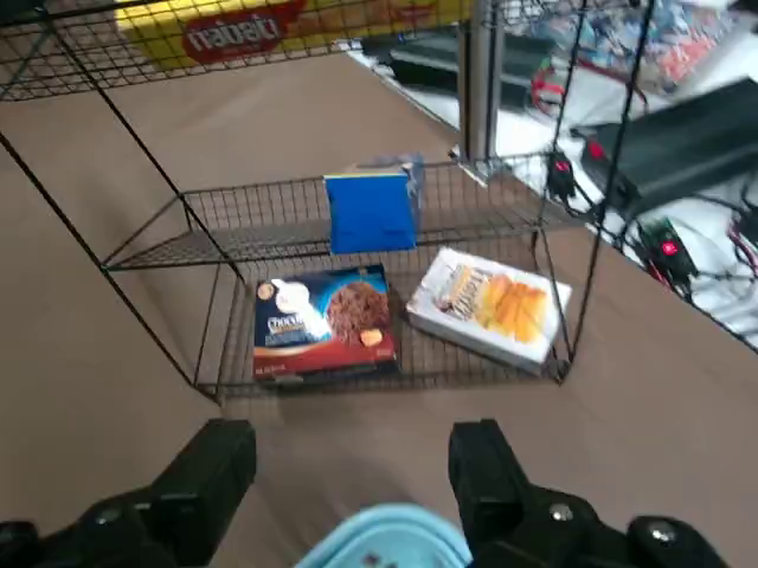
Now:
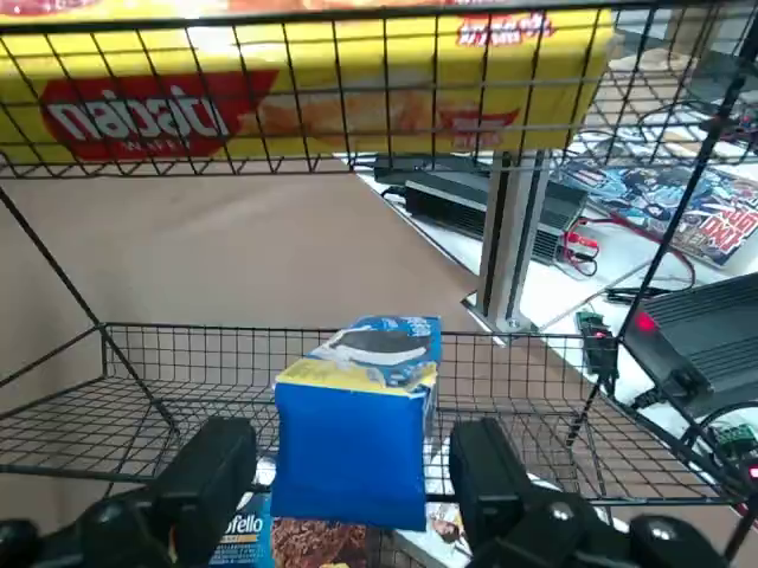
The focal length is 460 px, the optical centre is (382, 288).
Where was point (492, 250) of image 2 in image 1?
[466, 102]
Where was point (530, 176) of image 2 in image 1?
[488, 35]
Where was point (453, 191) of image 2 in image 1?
[432, 56]
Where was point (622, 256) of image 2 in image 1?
[586, 97]
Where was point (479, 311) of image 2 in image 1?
[462, 158]
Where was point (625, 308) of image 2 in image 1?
[583, 142]
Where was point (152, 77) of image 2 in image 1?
[242, 10]
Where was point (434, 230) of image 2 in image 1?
[421, 95]
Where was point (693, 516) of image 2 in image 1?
[620, 282]
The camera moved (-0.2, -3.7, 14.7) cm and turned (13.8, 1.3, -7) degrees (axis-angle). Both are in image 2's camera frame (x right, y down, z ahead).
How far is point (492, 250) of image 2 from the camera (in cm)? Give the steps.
In image 1: (466, 102)
Lens distortion: small
Without the rotation = (466, 102) rotated by (-13.8, -1.3, 7) degrees = (465, 232)
Disparity in x = 465 - 492 = -27 px
Pixels from centre = 465 - 382 = 83 px
Depth = (focal length * move right - pixels from centre * move ahead) / disparity = (460 * (-0.2) - 83 * 14.7) / (-27) = (-92 - 1220.1) / (-27) = -1312.1 / (-27) = 48.6 cm
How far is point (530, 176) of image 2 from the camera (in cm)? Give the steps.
In image 1: (488, 35)
Lens distortion: small
Without the rotation = (488, 35) rotated by (-13.8, -1.3, 7) degrees = (489, 178)
Disparity in x = 489 - 530 = -41 px
Pixels from centre = 489 - 382 = 107 px
Depth = (focal length * move right - pixels from centre * move ahead) / disparity = (460 * (-0.2) - 107 * 14.7) / (-41) = (-92 - 1572.9) / (-41) = -1664.9 / (-41) = 40.6 cm
